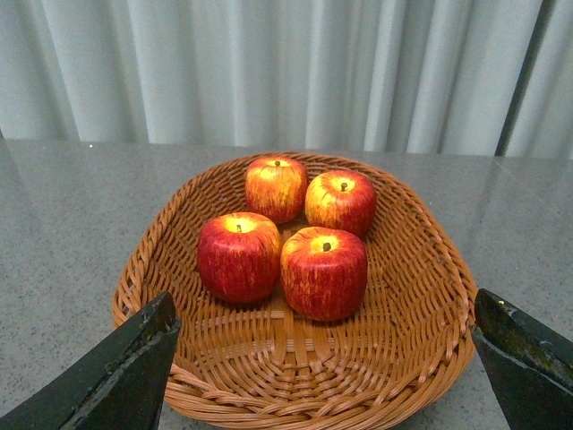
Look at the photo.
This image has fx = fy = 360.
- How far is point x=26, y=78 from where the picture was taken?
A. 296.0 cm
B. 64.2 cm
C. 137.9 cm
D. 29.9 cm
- B
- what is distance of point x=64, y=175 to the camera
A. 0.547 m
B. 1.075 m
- A
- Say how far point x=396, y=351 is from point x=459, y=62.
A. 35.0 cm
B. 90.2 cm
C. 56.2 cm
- C
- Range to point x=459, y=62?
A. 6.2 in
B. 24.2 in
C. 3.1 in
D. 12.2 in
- B
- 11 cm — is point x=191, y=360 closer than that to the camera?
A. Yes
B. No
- B
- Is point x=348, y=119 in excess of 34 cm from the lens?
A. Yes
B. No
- A
